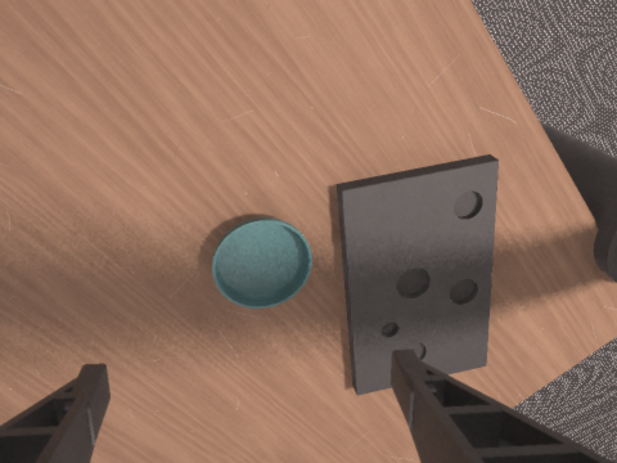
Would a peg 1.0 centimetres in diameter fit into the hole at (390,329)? Yes.
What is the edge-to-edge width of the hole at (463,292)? 2.4 centimetres.
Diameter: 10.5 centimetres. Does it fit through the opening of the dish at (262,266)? No.
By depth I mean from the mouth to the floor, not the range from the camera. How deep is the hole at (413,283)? 0.6 centimetres.
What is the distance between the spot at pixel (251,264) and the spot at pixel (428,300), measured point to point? 14.8 centimetres.
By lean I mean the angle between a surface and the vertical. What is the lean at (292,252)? 90 degrees.
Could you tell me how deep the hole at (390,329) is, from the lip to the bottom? 0.6 centimetres.
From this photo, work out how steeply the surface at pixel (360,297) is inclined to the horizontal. 0 degrees.
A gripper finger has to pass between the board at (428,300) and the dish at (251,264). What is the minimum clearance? 2.6 centimetres.
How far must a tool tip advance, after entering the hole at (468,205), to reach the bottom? 0.6 centimetres.
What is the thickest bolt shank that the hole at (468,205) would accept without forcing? 2.3 centimetres.
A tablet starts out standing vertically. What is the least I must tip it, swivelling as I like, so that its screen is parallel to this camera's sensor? 60 degrees.
